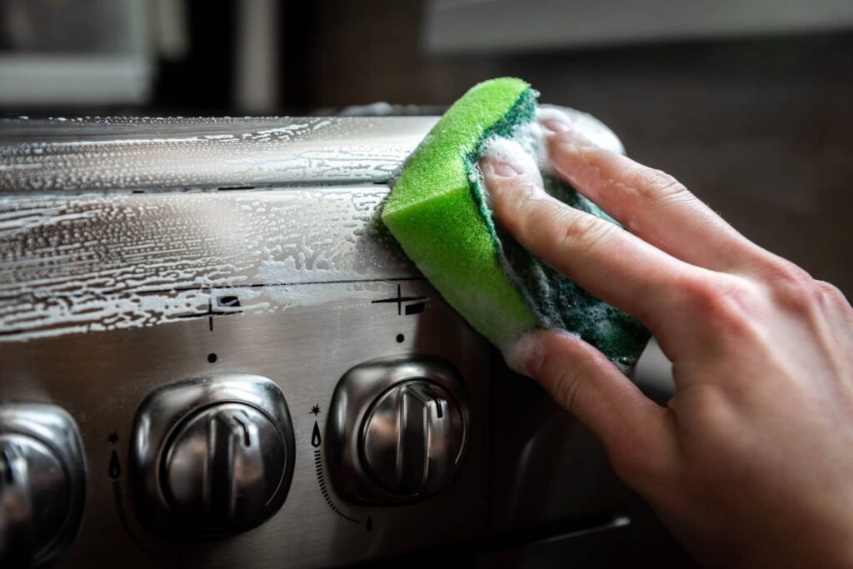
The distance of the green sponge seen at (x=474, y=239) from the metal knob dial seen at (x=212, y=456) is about 10 centimetres.
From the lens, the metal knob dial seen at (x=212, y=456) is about 31 centimetres away.
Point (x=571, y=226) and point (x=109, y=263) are 14 centimetres apart.
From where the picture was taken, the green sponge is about 33 centimetres away.
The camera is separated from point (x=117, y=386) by 31 centimetres.
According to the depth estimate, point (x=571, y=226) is 33 centimetres from the camera.
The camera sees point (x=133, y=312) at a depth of 31 centimetres.
